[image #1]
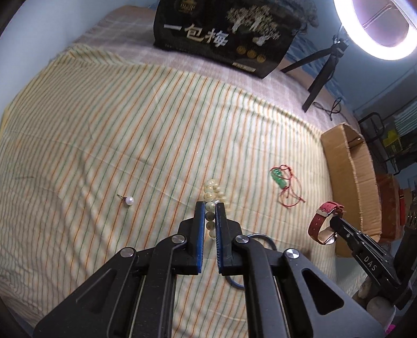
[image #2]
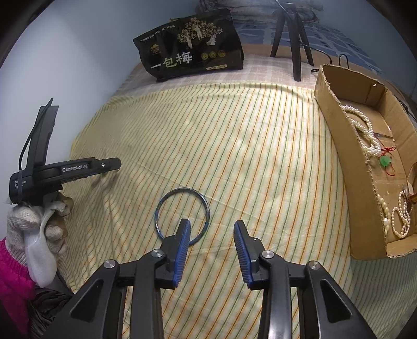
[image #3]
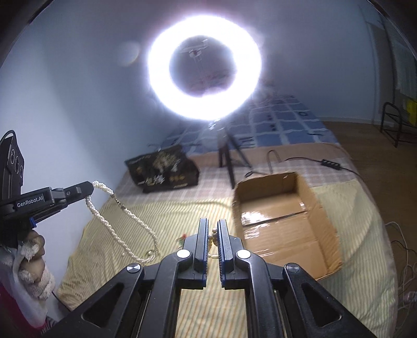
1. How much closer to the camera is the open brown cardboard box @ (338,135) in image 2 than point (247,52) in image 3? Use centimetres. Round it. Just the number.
12
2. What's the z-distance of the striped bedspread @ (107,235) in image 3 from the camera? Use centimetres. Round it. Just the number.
44
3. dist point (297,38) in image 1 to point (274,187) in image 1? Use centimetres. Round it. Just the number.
113
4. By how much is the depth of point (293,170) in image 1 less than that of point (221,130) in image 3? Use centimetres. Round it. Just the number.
20
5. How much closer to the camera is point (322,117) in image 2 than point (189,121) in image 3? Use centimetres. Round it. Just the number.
103
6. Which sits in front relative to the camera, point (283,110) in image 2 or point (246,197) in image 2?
point (246,197) in image 2
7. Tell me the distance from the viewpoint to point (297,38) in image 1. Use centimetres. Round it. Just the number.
70
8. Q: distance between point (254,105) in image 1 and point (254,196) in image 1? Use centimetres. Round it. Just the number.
15
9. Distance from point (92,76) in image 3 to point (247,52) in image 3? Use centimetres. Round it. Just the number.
71
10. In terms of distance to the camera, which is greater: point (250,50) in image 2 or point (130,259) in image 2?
point (250,50) in image 2
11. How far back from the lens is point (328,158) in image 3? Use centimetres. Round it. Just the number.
44
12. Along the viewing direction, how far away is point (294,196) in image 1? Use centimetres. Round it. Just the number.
21
